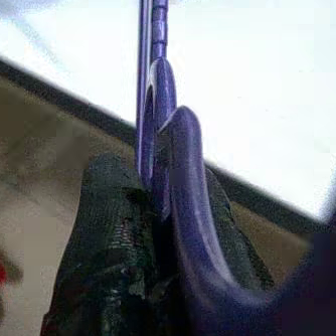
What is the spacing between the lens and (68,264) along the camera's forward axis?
6.2cm

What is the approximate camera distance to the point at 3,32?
8.65 inches

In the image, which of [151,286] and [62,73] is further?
[62,73]

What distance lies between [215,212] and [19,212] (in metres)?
0.81

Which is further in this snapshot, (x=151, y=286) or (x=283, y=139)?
(x=283, y=139)

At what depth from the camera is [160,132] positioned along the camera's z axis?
93 millimetres

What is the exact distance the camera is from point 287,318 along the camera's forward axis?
0.07 meters

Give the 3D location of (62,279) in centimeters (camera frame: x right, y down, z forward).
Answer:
(-1.6, 1.7, 6.2)

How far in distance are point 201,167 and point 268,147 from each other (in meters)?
0.12

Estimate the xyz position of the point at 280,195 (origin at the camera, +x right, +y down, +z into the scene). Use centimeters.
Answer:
(4.5, 1.1, 17.2)

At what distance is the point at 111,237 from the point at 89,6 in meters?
0.21

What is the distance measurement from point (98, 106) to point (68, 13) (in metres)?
0.09

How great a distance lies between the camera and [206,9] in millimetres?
253

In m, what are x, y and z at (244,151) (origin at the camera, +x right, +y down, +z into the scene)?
(0.033, -0.008, 0.184)

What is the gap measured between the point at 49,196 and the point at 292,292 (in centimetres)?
81.6

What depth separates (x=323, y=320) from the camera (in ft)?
0.21

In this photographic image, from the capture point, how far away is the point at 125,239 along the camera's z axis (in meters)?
0.06

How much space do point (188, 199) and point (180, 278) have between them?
1.2 centimetres

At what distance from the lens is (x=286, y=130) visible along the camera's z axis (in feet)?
0.65

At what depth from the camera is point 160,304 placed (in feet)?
0.21
